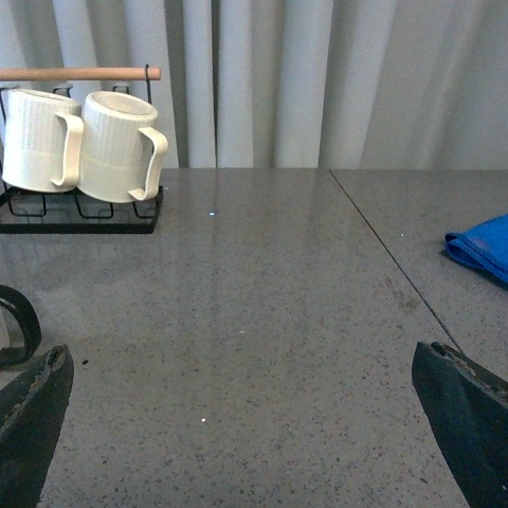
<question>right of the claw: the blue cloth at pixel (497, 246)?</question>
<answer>Yes.</answer>
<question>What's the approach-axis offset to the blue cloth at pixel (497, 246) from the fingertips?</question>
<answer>~28.1 centimetres.</answer>
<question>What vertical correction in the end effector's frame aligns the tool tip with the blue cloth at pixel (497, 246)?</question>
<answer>Down 12.1 centimetres.</answer>
